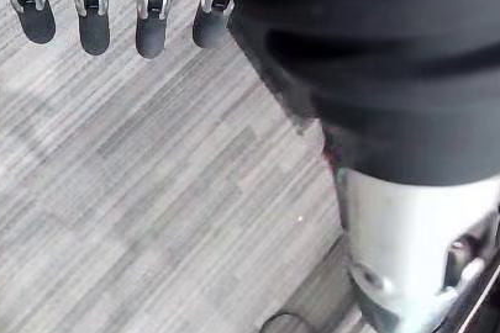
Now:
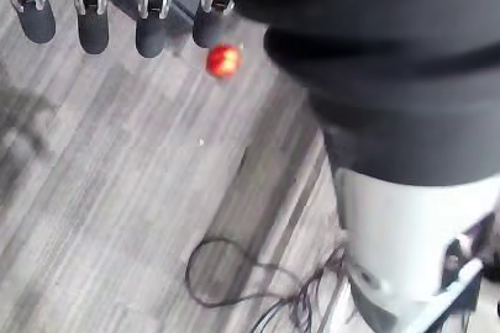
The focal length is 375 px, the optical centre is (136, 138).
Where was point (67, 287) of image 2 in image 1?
[154, 317]
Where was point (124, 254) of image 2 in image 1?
[208, 301]
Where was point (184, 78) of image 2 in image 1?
[301, 154]
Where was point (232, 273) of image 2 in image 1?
out of view
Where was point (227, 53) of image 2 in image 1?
hidden
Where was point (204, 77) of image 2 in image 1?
[318, 159]
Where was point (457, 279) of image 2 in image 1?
on the gripper
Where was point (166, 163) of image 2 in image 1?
[265, 228]
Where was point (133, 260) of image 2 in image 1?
[215, 310]
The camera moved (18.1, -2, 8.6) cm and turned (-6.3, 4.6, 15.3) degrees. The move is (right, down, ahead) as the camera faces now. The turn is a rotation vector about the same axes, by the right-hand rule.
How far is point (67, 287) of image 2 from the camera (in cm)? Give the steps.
Same point in image 1: (154, 317)
Lens distortion: small
Without the rotation = (154, 317) rotated by (6.3, -4.6, -15.3) degrees = (163, 262)
Shift in x = 163 - 67 = 96 px
Pixels from centre = 163 - 136 = 27 px
Depth = (focal length · move right - pixels from centre · move ahead) / shift = (375 · 18.1 - 27 · 8.6) / 96 = (6787.5 - 232.2) / 96 = 6555.3 / 96 = 68.3 cm
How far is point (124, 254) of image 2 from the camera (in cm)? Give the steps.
Same point in image 1: (208, 301)
Lens distortion: small
Without the rotation = (208, 301) rotated by (6.3, -4.6, -15.3) degrees = (208, 233)
Shift in x = 208 - 124 = 84 px
Pixels from centre = 208 - 136 = 72 px
Depth = (focal length · move right - pixels from centre · move ahead) / shift = (375 · 18.1 - 72 · 8.6) / 84 = (6787.5 - 619.2) / 84 = 6168.3 / 84 = 73.4 cm
